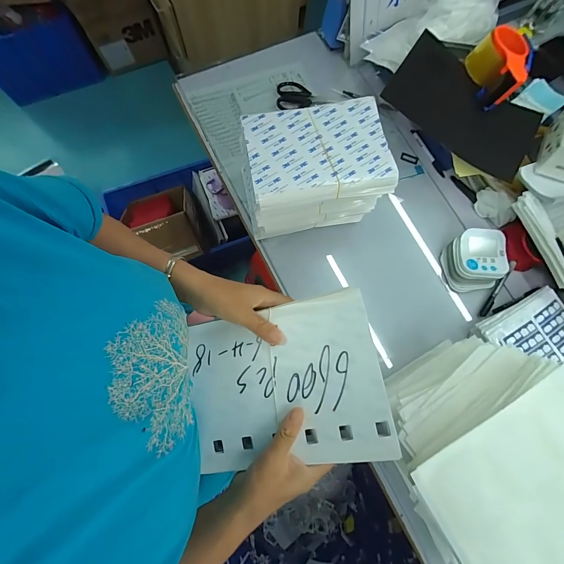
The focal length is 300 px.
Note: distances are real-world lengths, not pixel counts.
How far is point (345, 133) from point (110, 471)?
1.684 feet

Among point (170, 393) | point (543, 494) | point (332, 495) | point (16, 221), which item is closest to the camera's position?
point (16, 221)

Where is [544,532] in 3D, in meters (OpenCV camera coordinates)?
(0.327, 0.312, 0.370)

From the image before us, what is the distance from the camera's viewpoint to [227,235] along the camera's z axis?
118.4 cm

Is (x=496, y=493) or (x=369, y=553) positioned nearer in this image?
(x=496, y=493)

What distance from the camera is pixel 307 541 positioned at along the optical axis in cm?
99.6

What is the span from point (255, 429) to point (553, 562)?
40.1 cm

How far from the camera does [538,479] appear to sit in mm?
380

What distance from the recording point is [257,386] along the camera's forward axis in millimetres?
341

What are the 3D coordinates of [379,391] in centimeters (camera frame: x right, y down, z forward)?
(10.2, 11.4, 30.8)

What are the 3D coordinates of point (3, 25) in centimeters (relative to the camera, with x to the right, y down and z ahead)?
(-103.7, -95.4, 110.5)

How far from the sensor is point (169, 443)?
0.263 m

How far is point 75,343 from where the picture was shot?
0.215m

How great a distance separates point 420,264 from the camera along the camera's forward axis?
0.602 metres

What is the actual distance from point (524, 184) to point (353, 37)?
18.73 inches

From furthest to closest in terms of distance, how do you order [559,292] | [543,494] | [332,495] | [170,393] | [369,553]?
[332,495] → [369,553] → [559,292] → [543,494] → [170,393]

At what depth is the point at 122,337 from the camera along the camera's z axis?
0.808ft

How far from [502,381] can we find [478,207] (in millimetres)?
393

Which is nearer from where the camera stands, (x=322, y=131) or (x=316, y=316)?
(x=316, y=316)

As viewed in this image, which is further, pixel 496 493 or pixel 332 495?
pixel 332 495

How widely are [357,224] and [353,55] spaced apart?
1.339ft

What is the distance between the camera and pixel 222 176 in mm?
655

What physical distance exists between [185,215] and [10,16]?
0.988 m
